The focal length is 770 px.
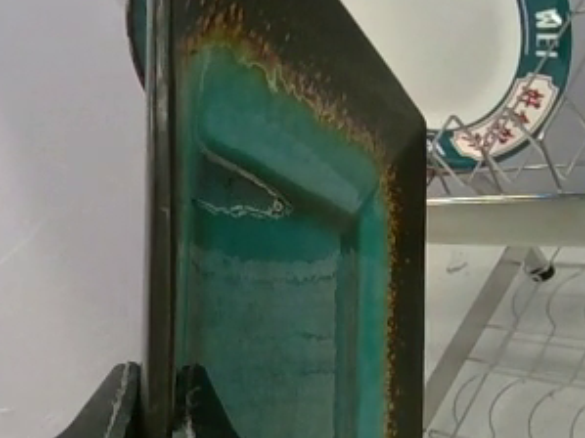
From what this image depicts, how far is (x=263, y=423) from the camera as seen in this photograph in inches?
6.65

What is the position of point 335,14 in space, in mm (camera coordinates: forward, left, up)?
(197, -10, 50)

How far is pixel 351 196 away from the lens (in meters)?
0.224

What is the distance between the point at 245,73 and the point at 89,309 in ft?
2.795

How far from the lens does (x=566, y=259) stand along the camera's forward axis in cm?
80.5

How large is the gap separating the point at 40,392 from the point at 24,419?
0.038 m

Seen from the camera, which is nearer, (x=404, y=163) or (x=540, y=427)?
(x=404, y=163)

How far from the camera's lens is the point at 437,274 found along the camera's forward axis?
950mm

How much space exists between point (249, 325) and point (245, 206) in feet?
0.084

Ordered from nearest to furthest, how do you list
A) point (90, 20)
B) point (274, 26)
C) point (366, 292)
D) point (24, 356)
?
point (274, 26) → point (366, 292) → point (24, 356) → point (90, 20)

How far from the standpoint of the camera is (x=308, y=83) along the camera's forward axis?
0.621 ft

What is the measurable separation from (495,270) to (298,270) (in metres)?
0.698

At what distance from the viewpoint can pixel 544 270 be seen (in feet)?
2.651

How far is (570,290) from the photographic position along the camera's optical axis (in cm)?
76.6

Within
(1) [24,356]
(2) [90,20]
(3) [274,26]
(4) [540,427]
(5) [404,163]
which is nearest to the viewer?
(3) [274,26]

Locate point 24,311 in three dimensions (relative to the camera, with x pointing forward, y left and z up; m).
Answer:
(0.901, 0.327, -0.113)

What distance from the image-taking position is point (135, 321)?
1.005 metres

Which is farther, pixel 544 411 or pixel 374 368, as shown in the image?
pixel 544 411

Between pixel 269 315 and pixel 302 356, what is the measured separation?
23 millimetres

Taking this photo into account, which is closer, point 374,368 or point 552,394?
point 374,368

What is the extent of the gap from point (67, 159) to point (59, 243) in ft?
0.350

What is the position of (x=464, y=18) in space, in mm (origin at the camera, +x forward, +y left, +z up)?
(497, -103, 120)

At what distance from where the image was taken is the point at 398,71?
0.462 metres
